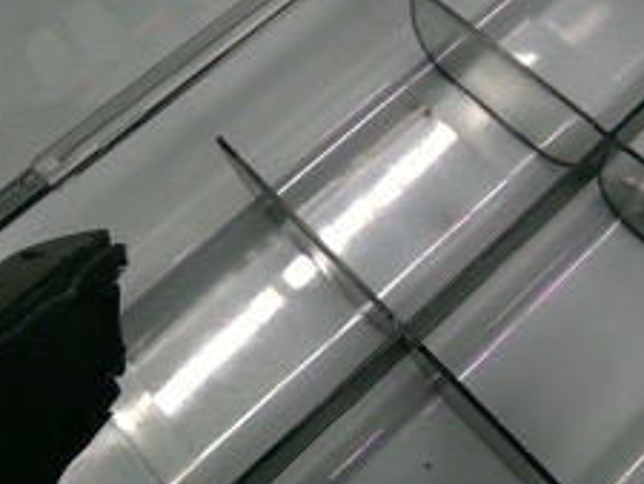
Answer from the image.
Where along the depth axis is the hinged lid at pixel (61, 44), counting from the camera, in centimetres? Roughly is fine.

Roughly 19 centimetres.

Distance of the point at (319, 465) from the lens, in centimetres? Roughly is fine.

Depth: 13 centimetres.

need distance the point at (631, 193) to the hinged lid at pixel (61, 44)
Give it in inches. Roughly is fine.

It comes to 6 inches.

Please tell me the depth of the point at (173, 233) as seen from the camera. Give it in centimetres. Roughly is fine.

Depth: 16 centimetres.

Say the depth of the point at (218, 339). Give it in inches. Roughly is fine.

The camera is 6 inches from the point at (218, 339).

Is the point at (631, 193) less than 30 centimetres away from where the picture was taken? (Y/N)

Y

